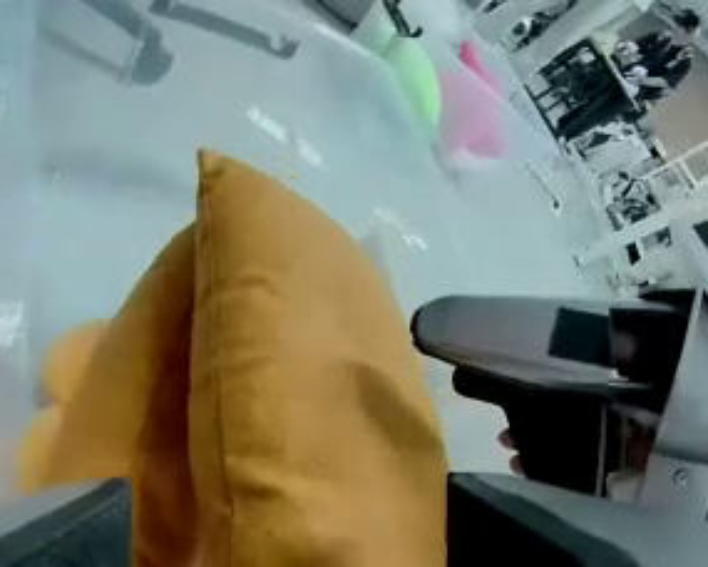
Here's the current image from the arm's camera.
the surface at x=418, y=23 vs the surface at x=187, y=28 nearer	The surface at x=187, y=28.
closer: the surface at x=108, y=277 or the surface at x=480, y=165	The surface at x=108, y=277.
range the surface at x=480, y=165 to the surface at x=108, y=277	113 cm.
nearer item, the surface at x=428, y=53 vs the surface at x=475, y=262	The surface at x=428, y=53.
